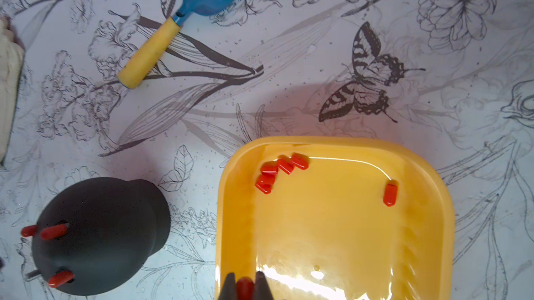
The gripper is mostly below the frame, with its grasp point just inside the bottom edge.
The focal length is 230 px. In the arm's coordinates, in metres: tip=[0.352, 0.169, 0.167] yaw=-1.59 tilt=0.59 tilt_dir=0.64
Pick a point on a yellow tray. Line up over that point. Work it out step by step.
Yellow tray: at (323, 224)
Where the gripper would land: (302, 207)
Error right in the picture ~ 0.020 m
Error up in the picture ~ -0.015 m
Picture right, in the arm's axes = (cos(yaw), sin(yaw)) = (cos(-1.59), sin(-1.59)) = (-0.019, -1.000)
Picture up, in the arm's axes = (-sin(yaw), cos(yaw)) = (1.000, -0.019)
Move = error right * picture right + error up * picture up = 0.020 * (-0.019, -1.000) + (-0.015) * (1.000, -0.019) = (-0.015, -0.020) m
New position = tip + move = (0.352, 0.169) + (-0.015, -0.020) = (0.337, 0.149) m
Distance to move = sqrt((-0.015)**2 + (-0.020)**2) = 0.025 m
Lined up before moving (within 0.02 m)? 0.025 >= 0.02, so no
